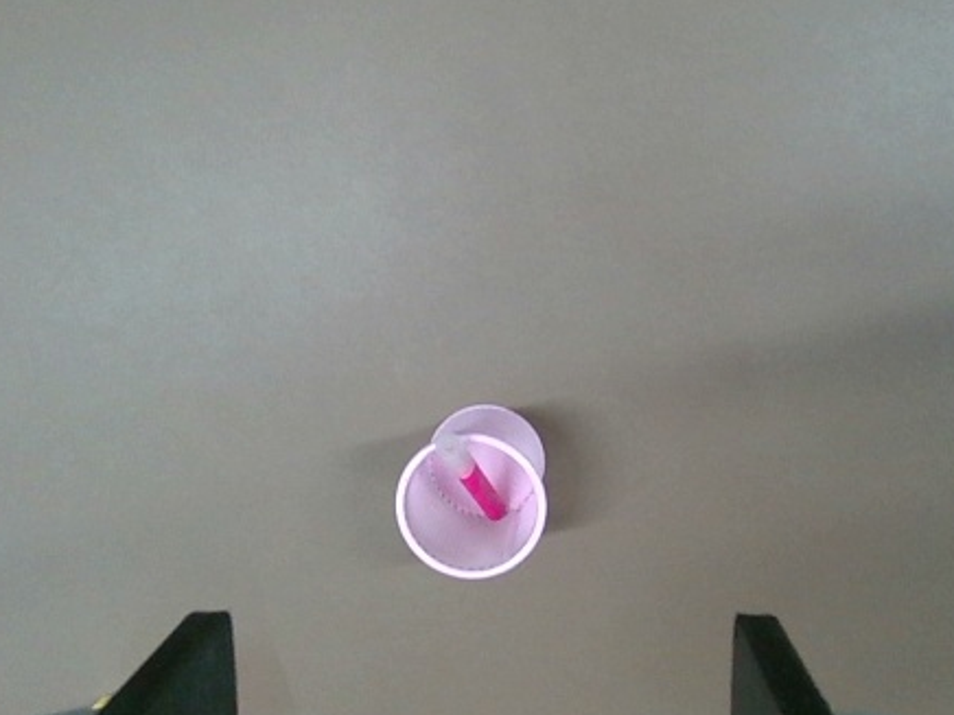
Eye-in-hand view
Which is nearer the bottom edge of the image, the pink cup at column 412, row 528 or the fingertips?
the fingertips
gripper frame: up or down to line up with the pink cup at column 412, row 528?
down
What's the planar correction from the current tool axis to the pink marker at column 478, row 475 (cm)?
left 3 cm, down 5 cm
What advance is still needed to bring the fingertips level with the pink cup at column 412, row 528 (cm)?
about 35 cm
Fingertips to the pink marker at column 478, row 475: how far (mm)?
about 367 mm
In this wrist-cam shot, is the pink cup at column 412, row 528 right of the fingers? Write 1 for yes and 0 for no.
0
